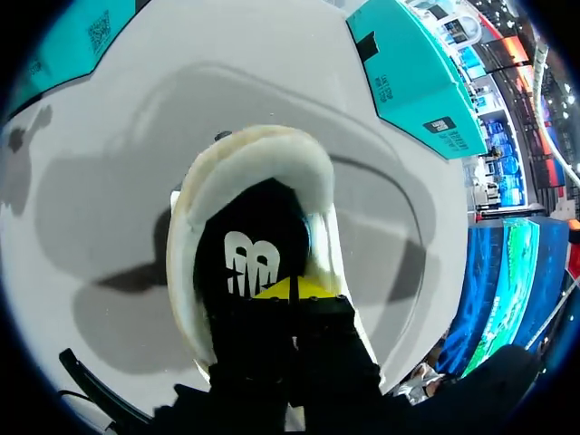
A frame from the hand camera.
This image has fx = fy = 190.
What is the depth value of the spot at pixel (436, 200)? In cm, please. No need to be exact.
Answer:
34 cm
depth from camera for the spot at pixel (343, 254)
In cm, please. No need to be exact.
Answer:
20 cm
am i right that the spot at pixel (137, 227) is further from camera than the spot at pixel (275, 47)
(yes/no)
Answer:
No
Check whether the spot at pixel (245, 72) lies at a greater depth than the spot at pixel (342, 306). (yes/no)
Answer:
Yes
